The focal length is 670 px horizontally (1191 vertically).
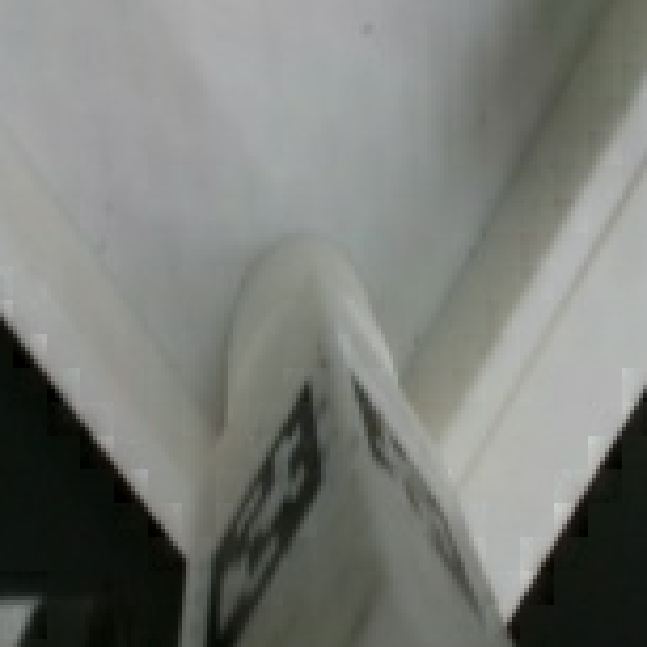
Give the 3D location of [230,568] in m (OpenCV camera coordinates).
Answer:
(-0.012, 0.018, 0.087)

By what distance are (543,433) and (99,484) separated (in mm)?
95

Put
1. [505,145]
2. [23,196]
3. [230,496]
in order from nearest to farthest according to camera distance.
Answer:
1. [230,496]
2. [23,196]
3. [505,145]

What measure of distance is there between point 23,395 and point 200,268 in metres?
0.040

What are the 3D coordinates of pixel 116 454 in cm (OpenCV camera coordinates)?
(-3.7, 1.3, 12.2)

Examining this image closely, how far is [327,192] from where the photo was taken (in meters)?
0.146

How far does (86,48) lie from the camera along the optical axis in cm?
13.5

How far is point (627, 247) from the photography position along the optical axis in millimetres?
128

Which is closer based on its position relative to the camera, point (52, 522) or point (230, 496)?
point (230, 496)

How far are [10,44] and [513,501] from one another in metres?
0.111

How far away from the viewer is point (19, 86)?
0.134m

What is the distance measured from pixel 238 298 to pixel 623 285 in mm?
80

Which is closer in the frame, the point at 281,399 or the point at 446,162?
the point at 281,399

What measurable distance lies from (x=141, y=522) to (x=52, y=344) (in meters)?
0.042

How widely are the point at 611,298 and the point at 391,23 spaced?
5.5 cm

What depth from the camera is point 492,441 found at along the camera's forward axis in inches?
5.19

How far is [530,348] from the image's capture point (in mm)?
130

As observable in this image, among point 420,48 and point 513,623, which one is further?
point 513,623

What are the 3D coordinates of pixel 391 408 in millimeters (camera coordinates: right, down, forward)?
(10, 7, 100)

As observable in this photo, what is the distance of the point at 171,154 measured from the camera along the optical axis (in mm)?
140

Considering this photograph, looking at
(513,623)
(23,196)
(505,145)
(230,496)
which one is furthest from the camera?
(513,623)

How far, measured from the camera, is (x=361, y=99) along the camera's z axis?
14.4cm

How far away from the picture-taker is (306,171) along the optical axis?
144 millimetres
